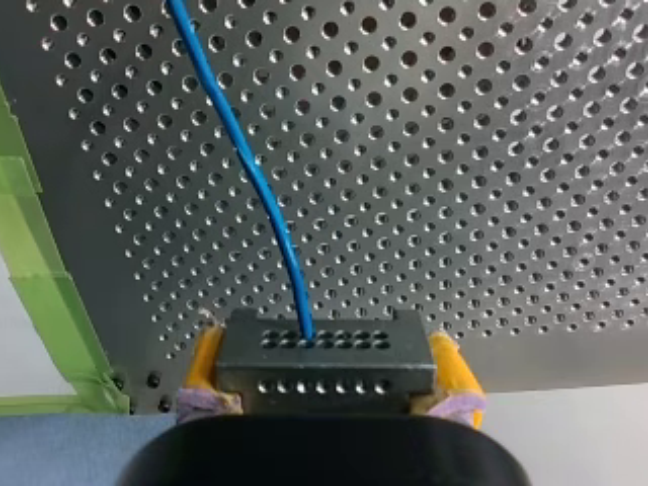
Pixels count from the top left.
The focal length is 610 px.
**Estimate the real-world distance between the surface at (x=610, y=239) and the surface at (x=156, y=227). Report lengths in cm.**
28.4

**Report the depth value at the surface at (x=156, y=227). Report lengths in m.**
0.384

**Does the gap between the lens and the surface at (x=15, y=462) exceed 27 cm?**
yes

